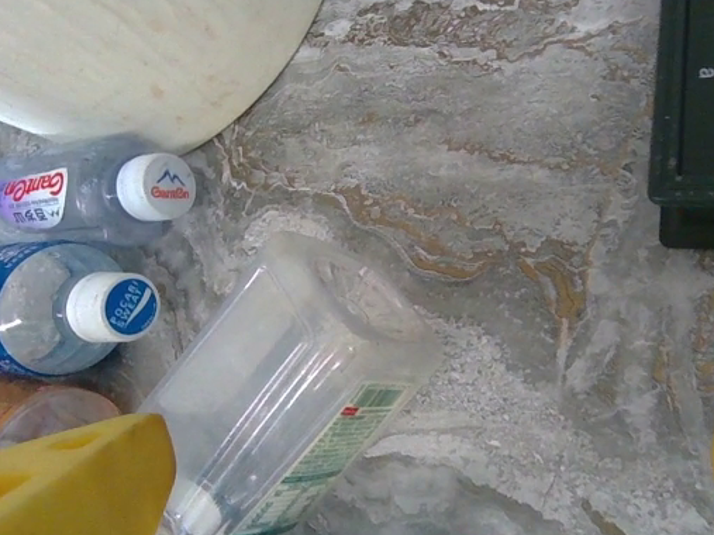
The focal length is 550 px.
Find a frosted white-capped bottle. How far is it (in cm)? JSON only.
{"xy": [316, 349], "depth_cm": 15.6}
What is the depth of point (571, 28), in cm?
22.6
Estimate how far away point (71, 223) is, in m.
0.256
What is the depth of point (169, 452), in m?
0.095
